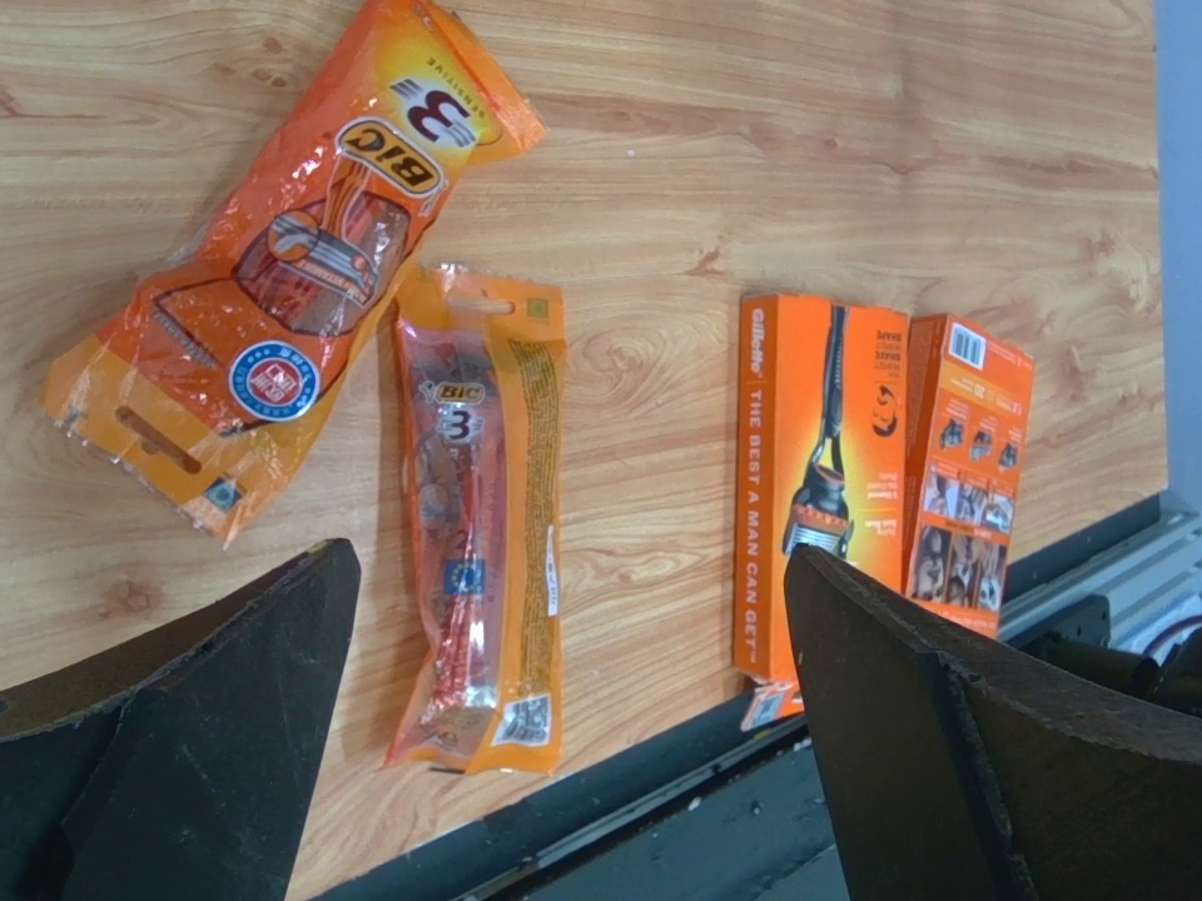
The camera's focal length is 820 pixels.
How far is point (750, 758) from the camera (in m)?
0.40
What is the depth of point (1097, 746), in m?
0.06
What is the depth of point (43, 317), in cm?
22.5
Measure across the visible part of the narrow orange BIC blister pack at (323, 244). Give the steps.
True size: about 17.5 cm
Opposite edges: (130, 469), (488, 55)
Size in the image = sqrt((488 - 130)^2 + (469 - 55)^2) = 547 px
